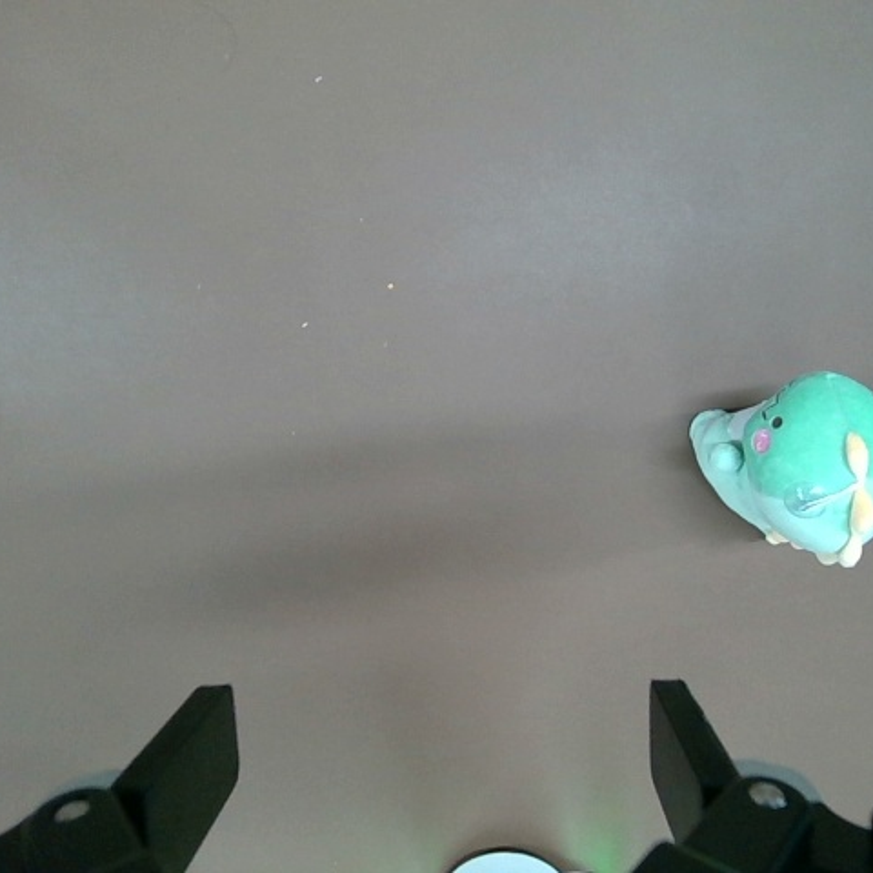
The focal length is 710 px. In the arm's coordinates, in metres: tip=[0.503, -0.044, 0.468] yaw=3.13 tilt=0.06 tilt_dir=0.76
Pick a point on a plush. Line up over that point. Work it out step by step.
Plush: pixel (810, 464)
Where the gripper would land: (496, 422)
Offset right in the image ≈ 0.210 m
Offset up in the image ≈ -0.007 m
Image right, in the arm's axes = (cos(yaw), sin(yaw)) = (cos(3.13), sin(3.13)) = (-1.000, 0.012)
Image up, in the arm's axes = (-sin(yaw), cos(yaw)) = (-0.012, -1.000)
Move = offset right · image right + offset up · image up = 0.210 · (-1.000, 0.012) + (-0.007) · (-0.012, -1.000) = (-0.210, 0.010) m
Goal = tip + move = (0.503, -0.044) + (-0.210, 0.010) = (0.293, -0.034) m
Distance to move = √((-0.210)² + 0.010²) = 0.210 m
Lined up to begin with (within 0.02 m)? 0.210 ≥ 0.02, so no
